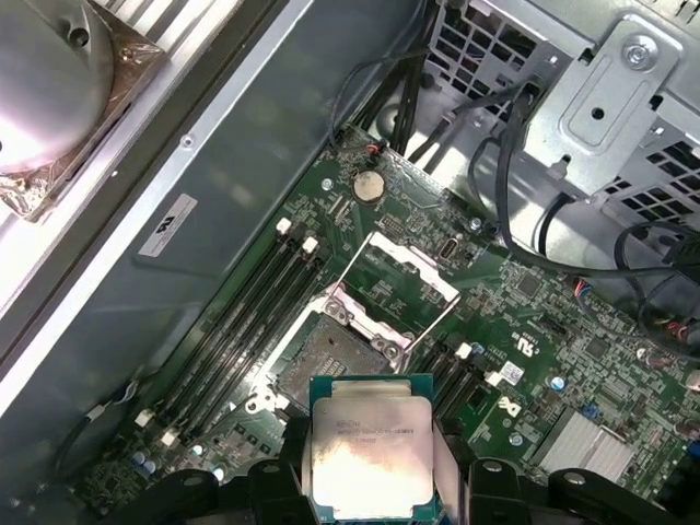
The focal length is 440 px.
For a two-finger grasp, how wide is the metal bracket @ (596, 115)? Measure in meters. 0.047m
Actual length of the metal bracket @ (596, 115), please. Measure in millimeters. 86mm
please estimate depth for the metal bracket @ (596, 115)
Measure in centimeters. 20.8cm
